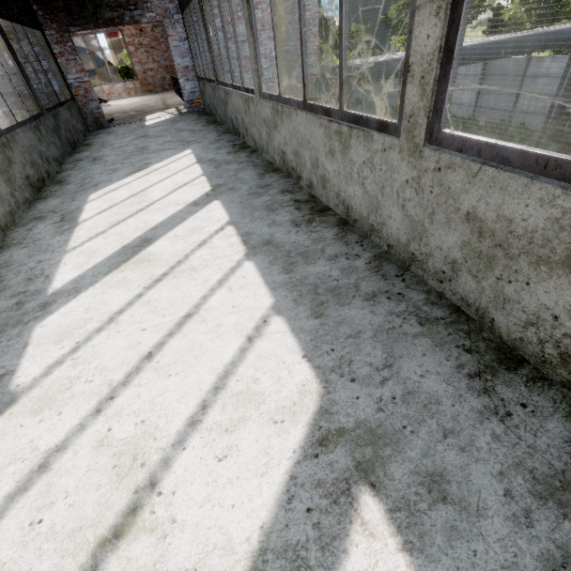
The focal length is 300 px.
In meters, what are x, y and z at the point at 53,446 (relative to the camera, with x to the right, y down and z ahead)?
(-1.09, 0.76, 1.39)

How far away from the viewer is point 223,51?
8.93m

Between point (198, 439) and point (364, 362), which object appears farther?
point (364, 362)

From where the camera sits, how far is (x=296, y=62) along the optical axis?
32.0 ft

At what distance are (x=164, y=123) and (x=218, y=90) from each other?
2.64 m

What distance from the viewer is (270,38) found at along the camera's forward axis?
30.1 ft

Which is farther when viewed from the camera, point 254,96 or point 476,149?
point 254,96

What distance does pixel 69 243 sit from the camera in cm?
307

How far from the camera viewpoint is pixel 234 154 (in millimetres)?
5037

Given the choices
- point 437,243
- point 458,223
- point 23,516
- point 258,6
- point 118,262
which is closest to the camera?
point 23,516

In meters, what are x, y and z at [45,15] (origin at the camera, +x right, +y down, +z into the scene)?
(-5.89, -6.62, 7.30)

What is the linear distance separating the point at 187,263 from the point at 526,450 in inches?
93.3

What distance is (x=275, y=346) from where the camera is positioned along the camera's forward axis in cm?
173

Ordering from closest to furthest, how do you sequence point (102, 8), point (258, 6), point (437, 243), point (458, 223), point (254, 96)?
point (458, 223)
point (437, 243)
point (254, 96)
point (102, 8)
point (258, 6)

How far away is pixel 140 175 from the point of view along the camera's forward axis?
15.4ft

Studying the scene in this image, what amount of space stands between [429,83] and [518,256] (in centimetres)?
97

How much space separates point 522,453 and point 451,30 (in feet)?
6.00

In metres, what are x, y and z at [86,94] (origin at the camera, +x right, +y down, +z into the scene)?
(-5.58, -5.36, 8.37)

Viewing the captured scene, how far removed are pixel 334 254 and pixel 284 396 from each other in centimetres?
127

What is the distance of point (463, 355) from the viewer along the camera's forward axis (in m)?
1.55

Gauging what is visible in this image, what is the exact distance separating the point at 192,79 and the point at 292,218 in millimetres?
8724

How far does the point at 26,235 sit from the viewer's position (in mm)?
3359

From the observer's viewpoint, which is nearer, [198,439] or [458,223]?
[198,439]
